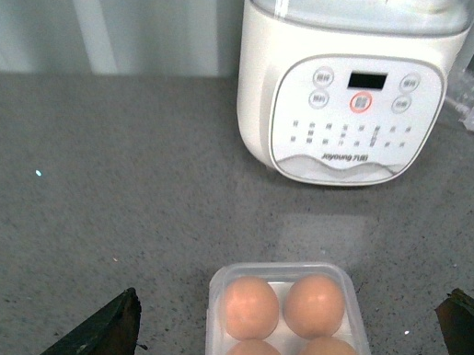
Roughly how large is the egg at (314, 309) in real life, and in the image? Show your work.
Actual size ≈ 3.9 cm
Endpoints: (309, 276), (318, 336)
Size in the image = √((318 − 309)² + (336 − 276)²) = 61 px
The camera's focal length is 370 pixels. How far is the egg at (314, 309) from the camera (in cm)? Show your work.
Distance from the camera = focal length × actual size / size in the image = 370 × 3.9 / 61 = 23.7 cm
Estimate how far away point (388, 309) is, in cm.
31.0
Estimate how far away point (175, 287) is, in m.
0.31
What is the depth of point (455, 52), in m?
0.31
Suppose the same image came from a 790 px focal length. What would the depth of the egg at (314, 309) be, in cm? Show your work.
Distance from the camera = focal length × actual size / size in the image = 790 × 3.9 / 61 = 50.5 cm
